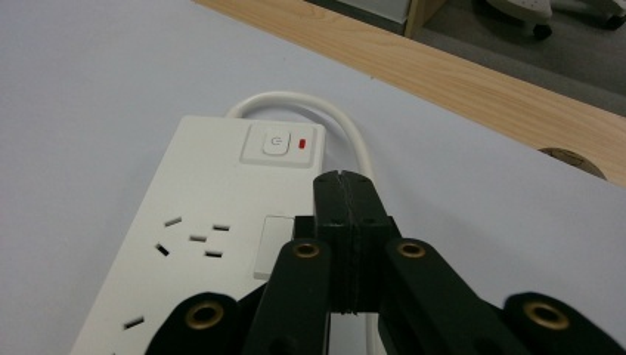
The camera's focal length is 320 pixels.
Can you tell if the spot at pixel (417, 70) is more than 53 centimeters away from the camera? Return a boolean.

False

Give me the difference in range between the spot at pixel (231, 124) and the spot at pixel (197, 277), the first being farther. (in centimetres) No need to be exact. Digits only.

5

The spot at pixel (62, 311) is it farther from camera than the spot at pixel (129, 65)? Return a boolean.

False

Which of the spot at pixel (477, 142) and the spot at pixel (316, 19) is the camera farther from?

spot at pixel (316, 19)

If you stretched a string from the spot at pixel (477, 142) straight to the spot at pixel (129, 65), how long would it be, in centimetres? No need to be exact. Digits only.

27

